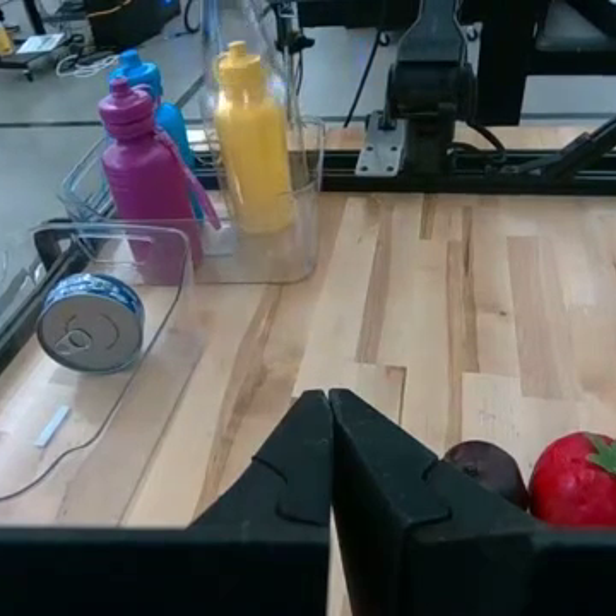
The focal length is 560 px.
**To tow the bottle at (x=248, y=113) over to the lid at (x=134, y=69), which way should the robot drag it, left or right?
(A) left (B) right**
(A)

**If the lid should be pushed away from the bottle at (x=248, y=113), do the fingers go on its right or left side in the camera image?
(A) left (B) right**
(B)

